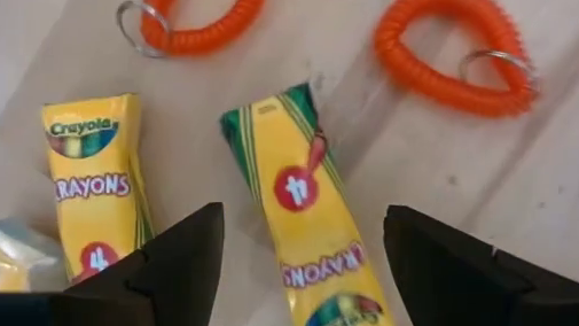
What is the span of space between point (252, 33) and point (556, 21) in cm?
11.1

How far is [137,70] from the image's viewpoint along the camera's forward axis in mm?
150

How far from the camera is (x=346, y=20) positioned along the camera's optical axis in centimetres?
14.3

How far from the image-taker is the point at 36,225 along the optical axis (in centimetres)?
15.7

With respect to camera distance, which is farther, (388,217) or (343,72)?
(343,72)

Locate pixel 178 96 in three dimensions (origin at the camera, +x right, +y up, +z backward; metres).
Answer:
(-0.046, 0.027, -0.150)

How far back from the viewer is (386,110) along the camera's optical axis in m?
0.144

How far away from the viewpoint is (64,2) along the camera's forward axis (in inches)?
5.95

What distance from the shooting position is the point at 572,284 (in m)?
0.065

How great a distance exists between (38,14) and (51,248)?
0.329ft

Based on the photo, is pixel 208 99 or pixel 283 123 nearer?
pixel 283 123

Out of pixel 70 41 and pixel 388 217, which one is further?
pixel 70 41

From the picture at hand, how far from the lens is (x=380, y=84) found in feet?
0.471

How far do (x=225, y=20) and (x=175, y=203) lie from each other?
0.076 meters

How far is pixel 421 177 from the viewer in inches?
5.70

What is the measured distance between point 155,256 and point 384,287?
10.5cm

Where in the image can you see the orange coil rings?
(444, 29)

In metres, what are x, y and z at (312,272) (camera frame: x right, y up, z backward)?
(0.007, -0.036, -0.125)
